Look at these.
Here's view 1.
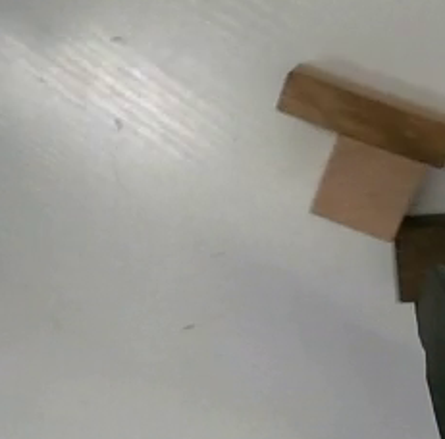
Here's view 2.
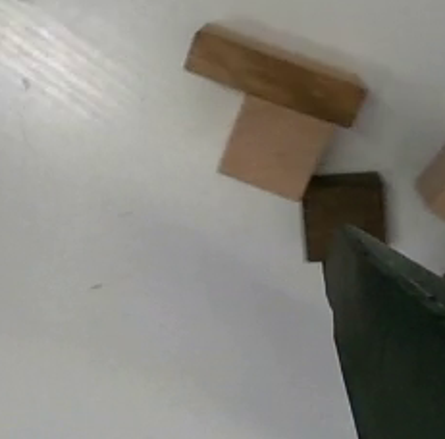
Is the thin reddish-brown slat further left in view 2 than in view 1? yes
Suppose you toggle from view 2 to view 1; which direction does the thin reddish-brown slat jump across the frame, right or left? right
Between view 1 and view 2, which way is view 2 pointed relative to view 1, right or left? right
